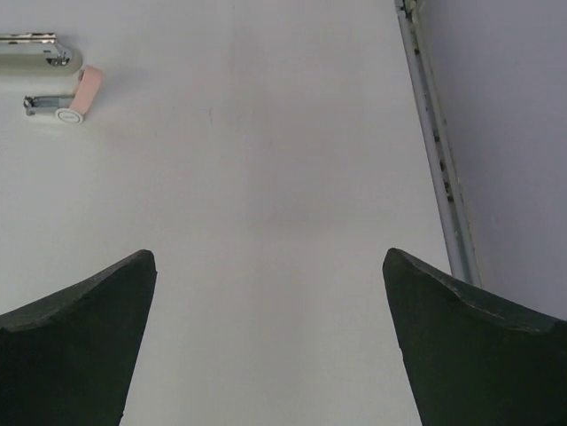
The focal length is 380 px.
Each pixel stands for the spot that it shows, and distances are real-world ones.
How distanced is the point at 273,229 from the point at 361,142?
147mm

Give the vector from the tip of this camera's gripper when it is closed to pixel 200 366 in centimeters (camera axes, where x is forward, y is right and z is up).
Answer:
(17.7, -6.6, -11.5)

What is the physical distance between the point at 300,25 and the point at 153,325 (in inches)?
15.72

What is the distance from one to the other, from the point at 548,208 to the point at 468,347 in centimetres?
33.4

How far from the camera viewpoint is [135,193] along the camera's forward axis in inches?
14.80

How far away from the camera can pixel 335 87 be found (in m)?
0.459

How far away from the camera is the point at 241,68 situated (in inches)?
17.74

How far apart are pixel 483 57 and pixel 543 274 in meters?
0.252

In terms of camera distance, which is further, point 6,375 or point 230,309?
point 230,309

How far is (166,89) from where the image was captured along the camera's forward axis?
1.399 feet

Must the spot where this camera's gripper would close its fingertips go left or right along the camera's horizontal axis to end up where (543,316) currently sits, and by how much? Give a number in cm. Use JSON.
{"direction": "right", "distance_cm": 6.5}

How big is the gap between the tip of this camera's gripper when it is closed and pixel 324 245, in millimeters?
237

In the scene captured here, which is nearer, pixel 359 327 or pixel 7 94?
pixel 359 327

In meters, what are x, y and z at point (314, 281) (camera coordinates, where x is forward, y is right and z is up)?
(0.367, 0.030, -0.066)

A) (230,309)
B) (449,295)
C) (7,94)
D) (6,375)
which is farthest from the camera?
(7,94)

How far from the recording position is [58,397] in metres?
0.080

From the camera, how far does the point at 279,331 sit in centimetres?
34.5

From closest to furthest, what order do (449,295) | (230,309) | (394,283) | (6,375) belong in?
1. (6,375)
2. (449,295)
3. (394,283)
4. (230,309)

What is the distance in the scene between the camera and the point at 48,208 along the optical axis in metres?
0.360

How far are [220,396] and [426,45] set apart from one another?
1.647 ft

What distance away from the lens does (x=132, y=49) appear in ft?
1.449

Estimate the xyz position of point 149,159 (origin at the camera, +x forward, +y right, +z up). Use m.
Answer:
(0.391, -0.140, 0.056)

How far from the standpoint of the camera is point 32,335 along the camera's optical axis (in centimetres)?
7.2

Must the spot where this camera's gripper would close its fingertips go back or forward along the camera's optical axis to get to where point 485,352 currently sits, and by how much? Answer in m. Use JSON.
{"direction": "back", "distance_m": 0.069}

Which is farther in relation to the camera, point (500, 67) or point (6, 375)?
point (500, 67)

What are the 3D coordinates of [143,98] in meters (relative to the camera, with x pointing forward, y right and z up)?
(0.417, -0.156, 0.126)
